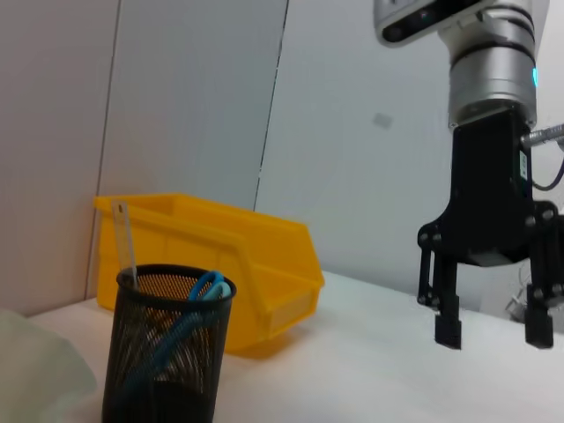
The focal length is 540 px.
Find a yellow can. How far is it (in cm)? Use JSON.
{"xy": [239, 265], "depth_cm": 48.7}
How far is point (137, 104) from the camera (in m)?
0.613
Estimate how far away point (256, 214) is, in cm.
62.5
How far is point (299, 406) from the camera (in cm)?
44.3
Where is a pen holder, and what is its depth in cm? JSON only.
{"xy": [168, 353], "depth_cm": 34.9}
